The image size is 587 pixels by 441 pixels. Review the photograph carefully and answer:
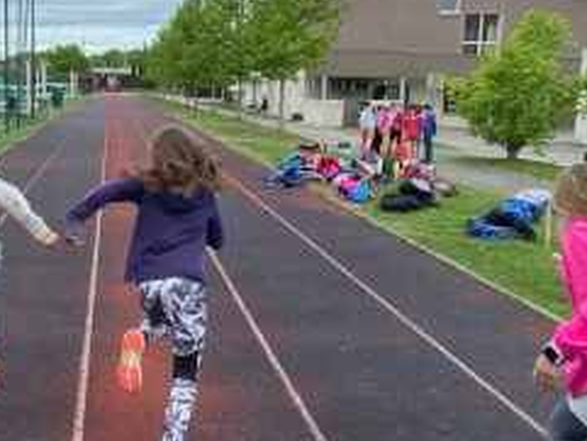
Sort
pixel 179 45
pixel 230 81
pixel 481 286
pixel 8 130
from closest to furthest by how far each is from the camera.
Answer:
pixel 481 286, pixel 8 130, pixel 230 81, pixel 179 45

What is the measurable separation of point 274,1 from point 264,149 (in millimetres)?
7551

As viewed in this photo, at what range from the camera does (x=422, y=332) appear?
6602mm

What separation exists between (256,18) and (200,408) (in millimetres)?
26011

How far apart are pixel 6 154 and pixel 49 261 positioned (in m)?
11.0

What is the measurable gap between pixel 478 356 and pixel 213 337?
1.91m

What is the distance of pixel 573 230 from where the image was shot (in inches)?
119

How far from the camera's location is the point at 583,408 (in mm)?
3042

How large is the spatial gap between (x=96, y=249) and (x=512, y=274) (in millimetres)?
4382

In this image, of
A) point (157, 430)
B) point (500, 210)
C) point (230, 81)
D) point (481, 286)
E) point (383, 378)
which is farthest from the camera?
point (230, 81)

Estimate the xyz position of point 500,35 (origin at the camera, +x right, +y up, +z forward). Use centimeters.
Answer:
(993, 923, 4175)

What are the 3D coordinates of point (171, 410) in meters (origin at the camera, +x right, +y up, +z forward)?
(-0.56, -0.85, 3.58)

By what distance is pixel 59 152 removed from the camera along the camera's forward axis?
64.2 ft

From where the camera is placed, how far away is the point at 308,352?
5.89 meters

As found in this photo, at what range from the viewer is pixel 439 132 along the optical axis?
36681 millimetres

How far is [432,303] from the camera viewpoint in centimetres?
751

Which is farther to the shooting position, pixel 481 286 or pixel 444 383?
pixel 481 286

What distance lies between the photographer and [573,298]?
3.01m

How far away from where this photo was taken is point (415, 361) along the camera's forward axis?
19.3ft

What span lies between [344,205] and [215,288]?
5.90 m

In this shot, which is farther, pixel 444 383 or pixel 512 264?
pixel 512 264

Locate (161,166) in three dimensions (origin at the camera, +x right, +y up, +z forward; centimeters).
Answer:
(-58, 23, 342)

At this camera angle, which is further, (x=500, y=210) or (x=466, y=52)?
(x=466, y=52)
